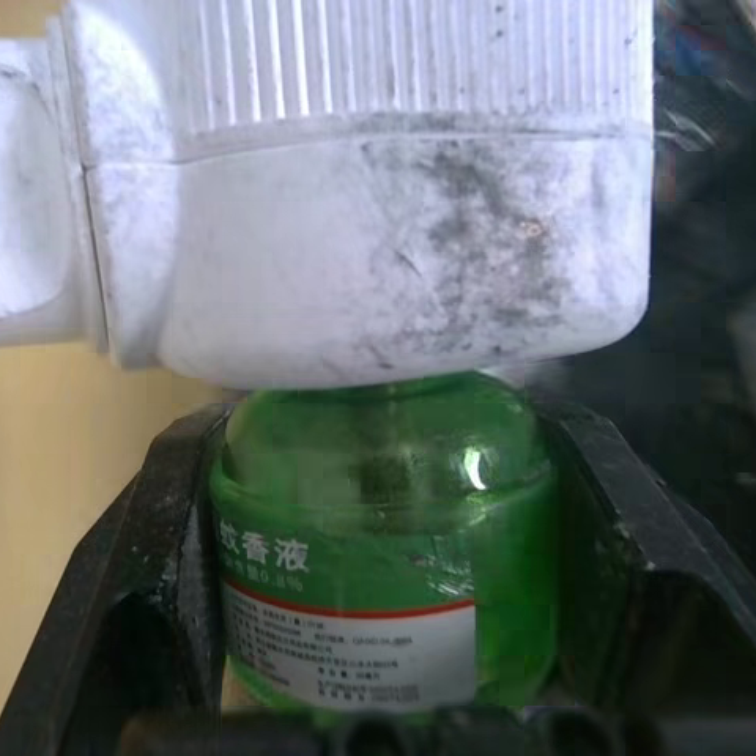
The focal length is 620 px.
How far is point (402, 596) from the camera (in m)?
0.061
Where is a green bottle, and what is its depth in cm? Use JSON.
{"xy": [388, 512], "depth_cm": 6.2}
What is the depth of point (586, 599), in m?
0.067
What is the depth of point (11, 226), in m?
0.059
